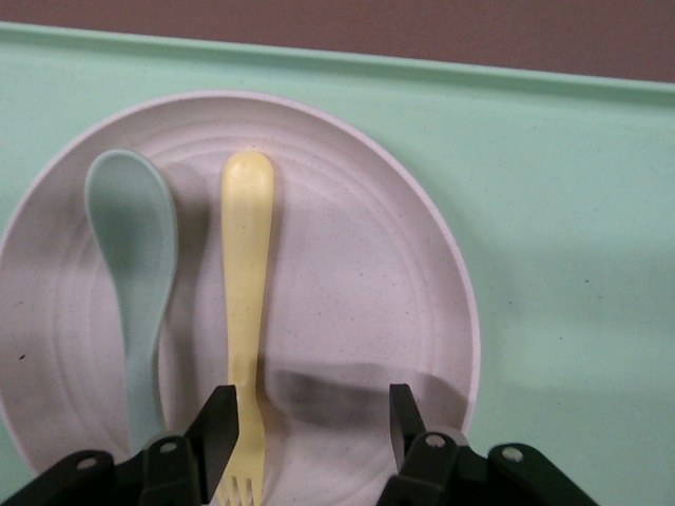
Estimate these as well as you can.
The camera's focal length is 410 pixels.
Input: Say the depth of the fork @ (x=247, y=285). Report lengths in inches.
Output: 6.6 in
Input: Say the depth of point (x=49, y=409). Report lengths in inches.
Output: 6.8 in
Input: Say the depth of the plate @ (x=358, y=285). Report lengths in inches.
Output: 6.9 in
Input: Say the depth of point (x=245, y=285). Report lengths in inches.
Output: 6.6 in
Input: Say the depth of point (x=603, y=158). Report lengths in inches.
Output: 6.3 in
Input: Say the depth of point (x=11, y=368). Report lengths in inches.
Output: 6.5 in
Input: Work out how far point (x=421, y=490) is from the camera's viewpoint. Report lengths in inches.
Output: 3.4 in
